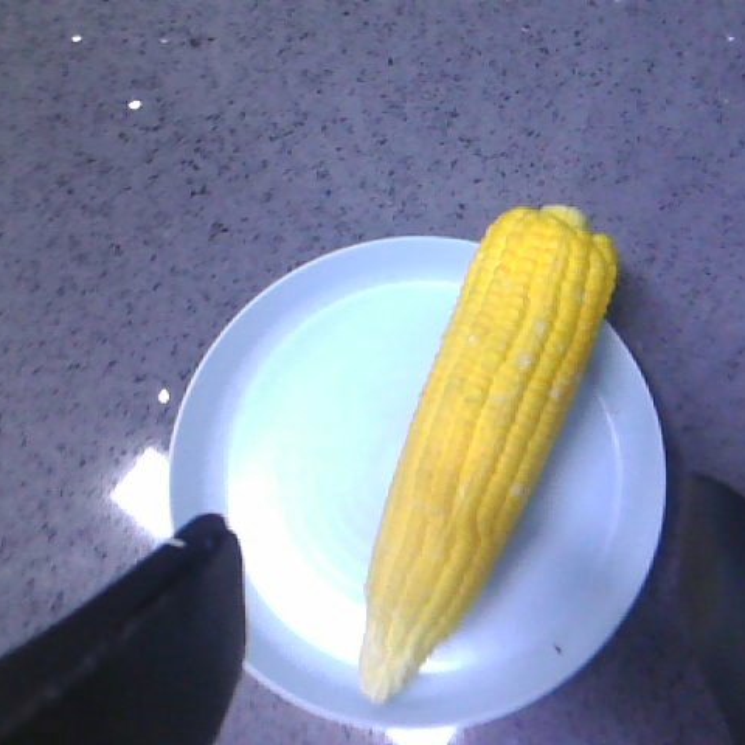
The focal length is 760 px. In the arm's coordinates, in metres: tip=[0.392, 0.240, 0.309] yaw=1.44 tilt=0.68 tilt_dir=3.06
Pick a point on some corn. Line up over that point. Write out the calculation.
Corn: pixel (520, 337)
Going straight down, the gripper lands at: (491, 590)
Gap right in the picture ≈ 0.013 m
Gap up in the picture ≈ 0.077 m
Picture right, in the arm's axes = (cos(yaw), sin(yaw)) = (cos(1.44), sin(1.44)) = (0.130, 0.991)
Picture up, in the arm's axes = (-sin(yaw), cos(yaw)) = (-0.991, 0.130)
Move = gap right · picture right + gap up · picture up = 0.013 · (0.130, 0.991) + 0.077 · (-0.991, 0.130) = (-0.075, 0.023) m
Target = tip + move = (0.392, 0.240) + (-0.075, 0.023) = (0.317, 0.263) m
Distance to move = √((-0.075)² + 0.023²) = 0.078 m
Already lined up (within 0.02 m)? 0.078 ≥ 0.02, so no
